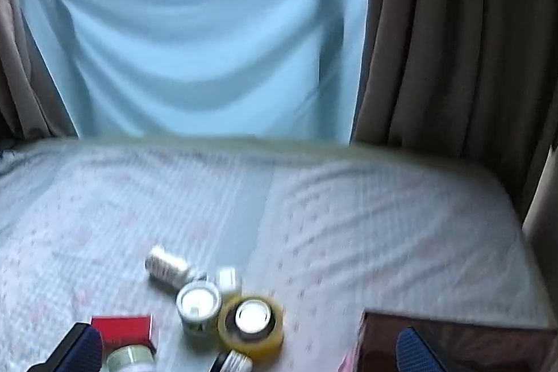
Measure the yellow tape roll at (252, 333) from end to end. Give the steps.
Actual size: about 9.4 cm
Edge pixels: (217, 327), (282, 327)
Size in pixels = 282 - 217 = 65 px
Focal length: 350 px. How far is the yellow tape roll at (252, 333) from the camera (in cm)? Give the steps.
Distance = focal length * actual size / size in pixels = 350 * 9.4 / 65 = 50.6 cm
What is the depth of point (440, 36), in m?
0.623
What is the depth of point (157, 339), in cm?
52.1
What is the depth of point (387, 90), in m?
0.772
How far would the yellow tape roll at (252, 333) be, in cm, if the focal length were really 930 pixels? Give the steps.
Distance = focal length * actual size / size in pixels = 930 * 9.4 / 65 = 134.5 cm
